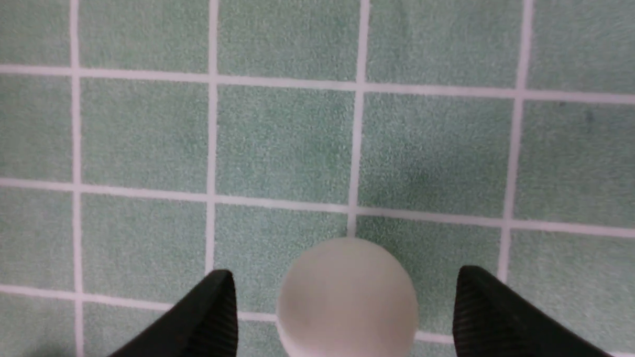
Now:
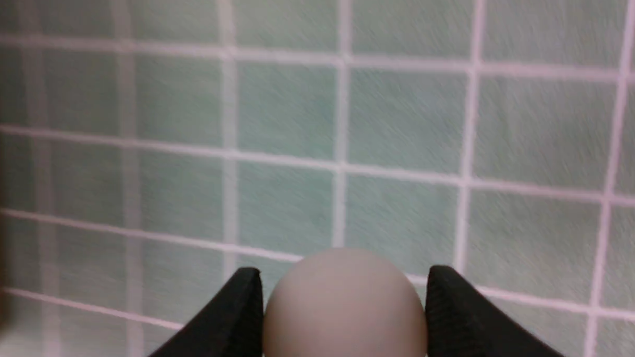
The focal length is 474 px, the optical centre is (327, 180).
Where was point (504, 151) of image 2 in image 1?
[402, 48]
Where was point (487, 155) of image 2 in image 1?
[384, 54]
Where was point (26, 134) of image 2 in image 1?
out of view
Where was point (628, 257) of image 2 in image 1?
[541, 160]
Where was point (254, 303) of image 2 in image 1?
on the gripper
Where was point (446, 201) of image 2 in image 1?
[343, 111]
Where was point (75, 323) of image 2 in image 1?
out of view
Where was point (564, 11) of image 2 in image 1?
out of view
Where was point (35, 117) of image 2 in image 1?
out of view
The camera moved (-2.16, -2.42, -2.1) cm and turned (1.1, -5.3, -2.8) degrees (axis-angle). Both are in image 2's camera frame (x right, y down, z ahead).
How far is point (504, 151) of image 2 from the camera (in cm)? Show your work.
Match in image 1: (402, 48)
Lens distortion: small
Corrected for the turn = (402, 48) rotated by (-1.1, 5.3, 2.8) degrees = (454, 60)
Shift in y = 60 - 151 = -91 px
Pixels from centre = 60 - 180 = -120 px
Depth = (focal length × move down - pixels from centre × move ahead) / shift = (474 × (-2.42) - (-120) × (-2.1)) / (-91) = (-1147.08 - 252) / (-91) = -1399.08 / (-91) = 15.4 cm
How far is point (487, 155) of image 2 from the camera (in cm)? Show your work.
Match in image 1: (384, 54)
Lens distortion: small
Corrected for the turn = (384, 54) rotated by (-1.1, 5.3, 2.8) degrees = (435, 66)
Shift in y = 66 - 155 = -89 px
Pixels from centre = 66 - 180 = -114 px
Depth = (focal length × move down - pixels from centre × move ahead) / shift = (474 × (-2.42) - (-114) × (-2.1)) / (-89) = (-1147.08 - 239.4) / (-89) = -1386.48 / (-89) = 15.6 cm
